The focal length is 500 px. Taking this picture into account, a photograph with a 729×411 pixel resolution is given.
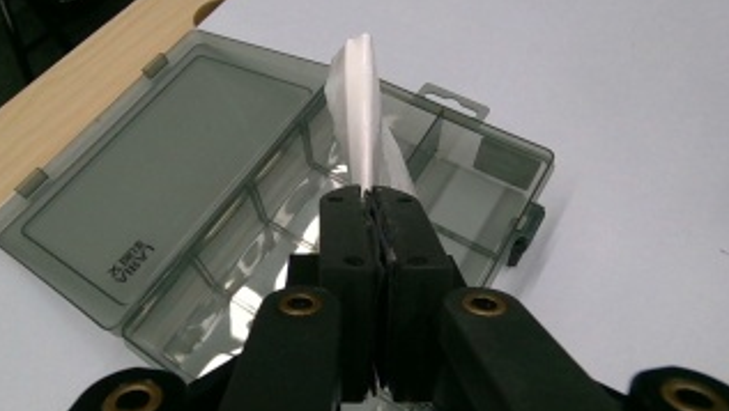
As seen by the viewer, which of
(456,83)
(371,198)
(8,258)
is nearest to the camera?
(371,198)

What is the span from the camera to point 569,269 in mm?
275

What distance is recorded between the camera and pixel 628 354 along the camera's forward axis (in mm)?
251

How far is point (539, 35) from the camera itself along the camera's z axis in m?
0.37

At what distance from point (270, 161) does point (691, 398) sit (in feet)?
0.78

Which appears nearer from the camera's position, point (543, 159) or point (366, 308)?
point (366, 308)

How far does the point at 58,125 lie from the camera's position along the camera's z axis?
353 millimetres

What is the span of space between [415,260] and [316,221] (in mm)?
206

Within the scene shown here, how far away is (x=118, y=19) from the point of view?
0.41m

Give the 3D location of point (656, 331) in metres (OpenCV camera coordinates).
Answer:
(0.147, 0.064, 0.258)

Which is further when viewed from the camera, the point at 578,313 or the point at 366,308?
the point at 578,313

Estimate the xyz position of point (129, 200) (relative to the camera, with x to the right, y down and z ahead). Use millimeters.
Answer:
(-139, -3, 287)

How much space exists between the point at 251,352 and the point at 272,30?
13.82 inches

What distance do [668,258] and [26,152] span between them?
41.4cm

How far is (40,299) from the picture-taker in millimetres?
264

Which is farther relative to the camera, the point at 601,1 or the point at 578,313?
the point at 601,1

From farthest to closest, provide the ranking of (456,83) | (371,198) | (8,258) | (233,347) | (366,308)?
1. (456,83)
2. (8,258)
3. (233,347)
4. (371,198)
5. (366,308)

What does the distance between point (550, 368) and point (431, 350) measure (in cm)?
2.3

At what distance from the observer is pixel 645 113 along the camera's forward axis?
1.097 feet

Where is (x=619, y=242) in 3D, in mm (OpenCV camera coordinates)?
(141, 21, 284)

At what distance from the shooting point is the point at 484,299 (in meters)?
0.08

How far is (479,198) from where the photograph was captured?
11.75 inches

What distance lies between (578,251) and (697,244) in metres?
0.07
